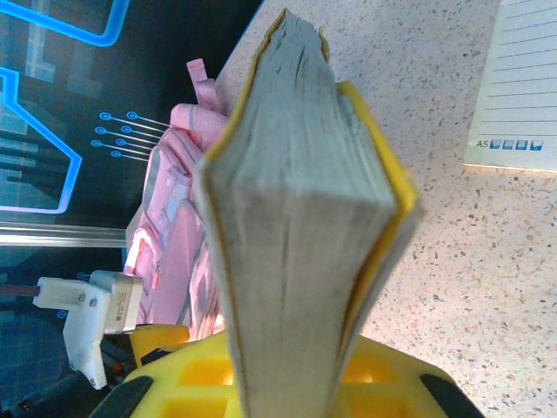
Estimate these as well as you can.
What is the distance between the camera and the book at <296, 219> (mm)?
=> about 47 mm
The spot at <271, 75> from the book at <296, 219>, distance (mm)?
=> about 34 mm
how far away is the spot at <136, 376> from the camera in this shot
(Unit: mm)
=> about 64 mm
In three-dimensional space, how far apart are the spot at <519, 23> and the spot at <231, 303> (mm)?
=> about 253 mm
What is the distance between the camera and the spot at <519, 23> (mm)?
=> about 205 mm
